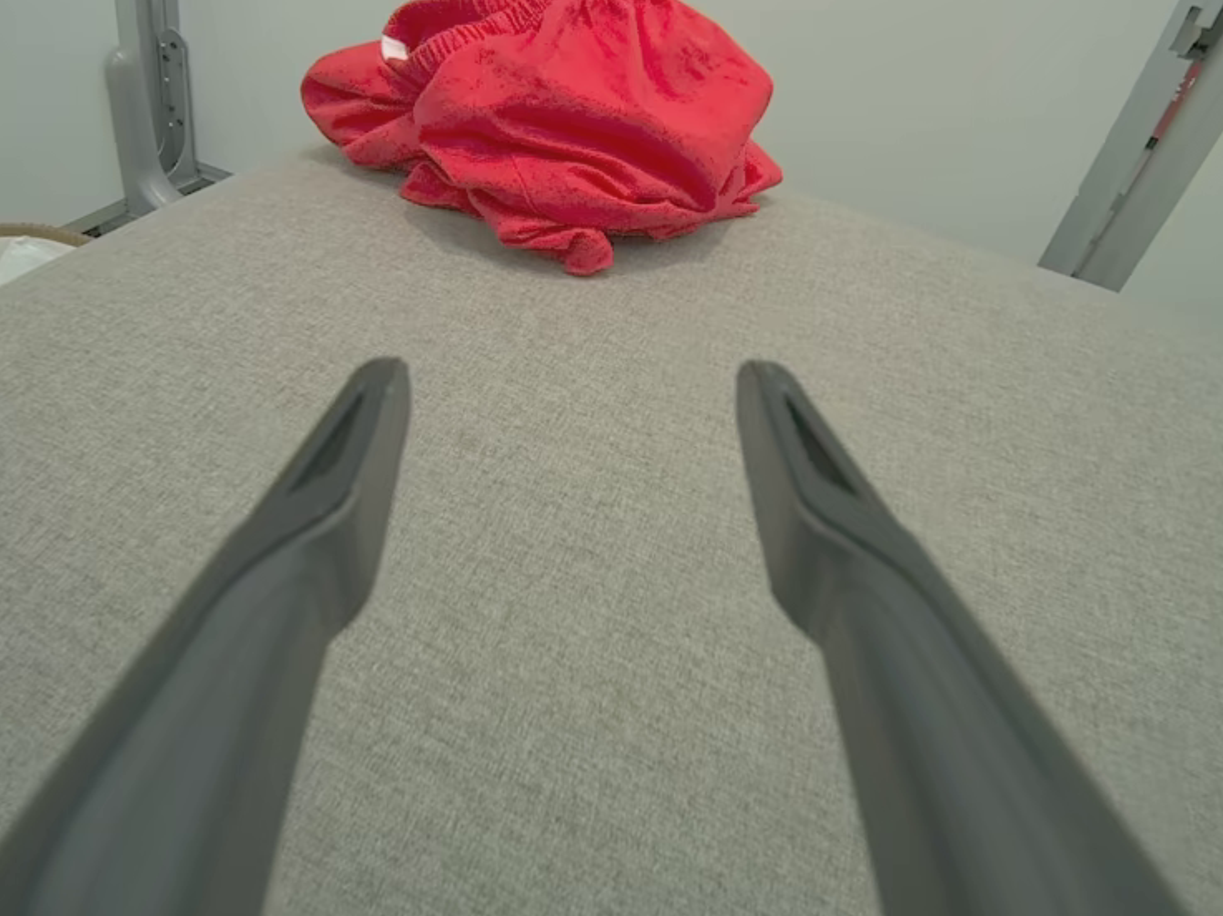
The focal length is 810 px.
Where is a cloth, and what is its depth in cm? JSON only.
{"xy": [581, 97], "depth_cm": 32.9}
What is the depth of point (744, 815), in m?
0.188
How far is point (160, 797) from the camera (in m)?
0.057
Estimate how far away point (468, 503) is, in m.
0.245
